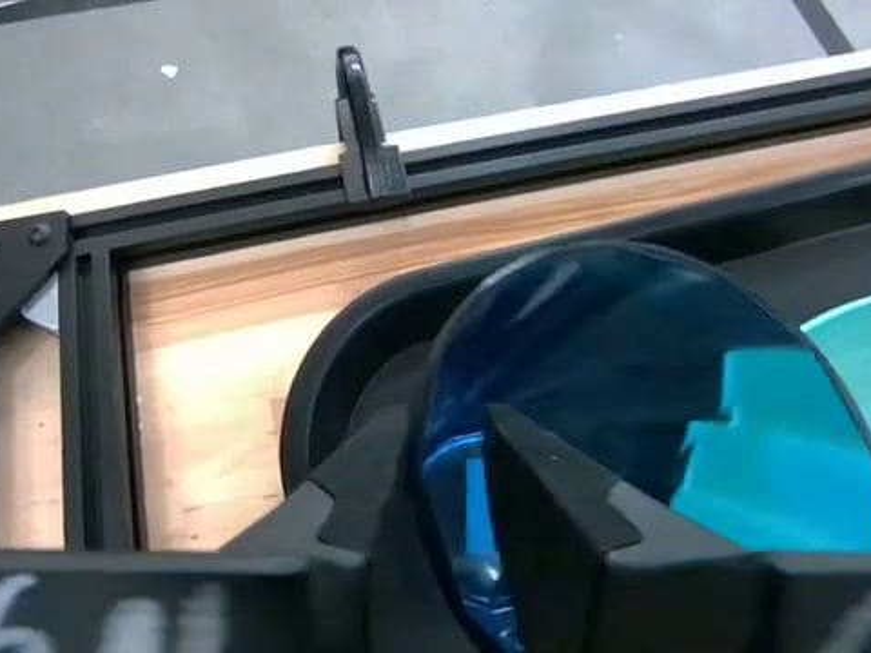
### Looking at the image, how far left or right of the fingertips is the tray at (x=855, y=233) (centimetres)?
19.2 centimetres to the right

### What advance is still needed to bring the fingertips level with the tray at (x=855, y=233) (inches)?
6.3 inches

